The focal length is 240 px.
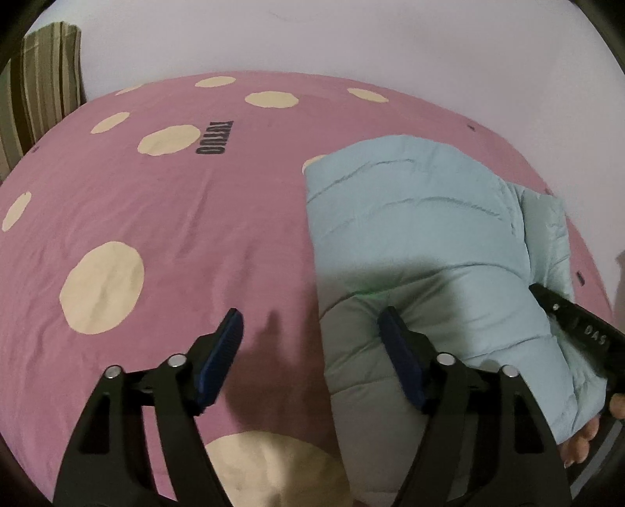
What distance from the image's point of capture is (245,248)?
214 millimetres

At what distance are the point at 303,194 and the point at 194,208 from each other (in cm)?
12.4

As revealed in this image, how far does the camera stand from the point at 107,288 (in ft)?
0.526

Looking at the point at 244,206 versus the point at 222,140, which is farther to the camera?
the point at 222,140

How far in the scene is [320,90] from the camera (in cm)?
51.3

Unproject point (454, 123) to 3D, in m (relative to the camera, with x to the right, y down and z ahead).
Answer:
(0.467, -0.425, 0.596)

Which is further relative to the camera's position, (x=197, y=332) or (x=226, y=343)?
(x=197, y=332)

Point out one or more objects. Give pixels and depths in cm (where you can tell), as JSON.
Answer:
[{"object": "striped cushion", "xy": [42, 85]}, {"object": "pink bedcover", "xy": [195, 218], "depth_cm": 22.6}, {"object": "plain pale wall", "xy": [390, 35]}]

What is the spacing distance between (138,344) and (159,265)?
7.6 centimetres

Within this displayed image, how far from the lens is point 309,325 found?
0.593ft

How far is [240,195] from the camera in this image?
0.831ft

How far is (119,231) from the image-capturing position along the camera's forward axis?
199mm

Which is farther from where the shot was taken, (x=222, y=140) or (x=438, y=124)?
(x=438, y=124)

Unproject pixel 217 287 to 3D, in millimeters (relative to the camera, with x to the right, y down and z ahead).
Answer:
(-77, 28, 186)

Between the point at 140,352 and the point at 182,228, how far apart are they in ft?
0.419

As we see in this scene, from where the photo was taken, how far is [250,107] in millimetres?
400

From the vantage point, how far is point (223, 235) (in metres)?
0.219

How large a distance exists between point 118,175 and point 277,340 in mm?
320
